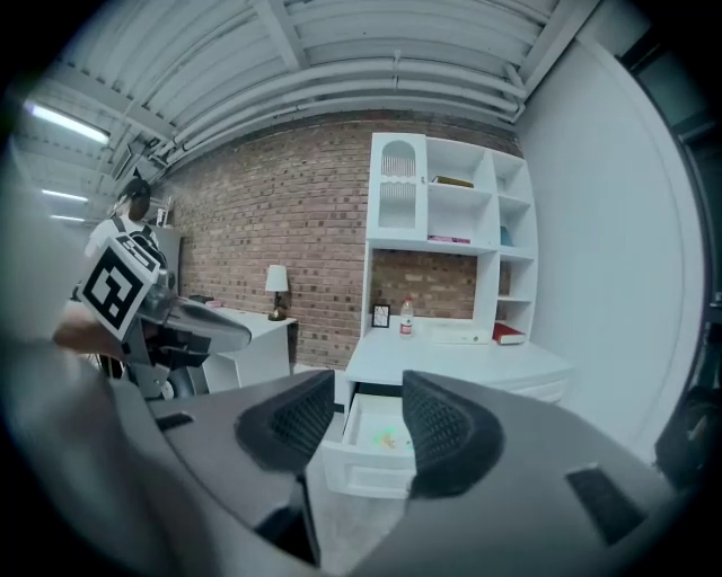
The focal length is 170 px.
How far are pixel (504, 312) and pixel (315, 348) from each other (inches)? Round it. 56 inches.
How much distance separates the camera from pixel (421, 305) (inches)? Round it. 45 inches.
I want the one farther from the camera, pixel (504, 312) or pixel (260, 363). Pixel (504, 312).
How do pixel (251, 382) and pixel (517, 218) compare, which is closer to the camera? Pixel (251, 382).
How far off is pixel (451, 293) from whoever took this picture (inches)? Round it. 44 inches.
Quick one: depth of pixel (315, 348) (inches)? Round it. 48 inches.
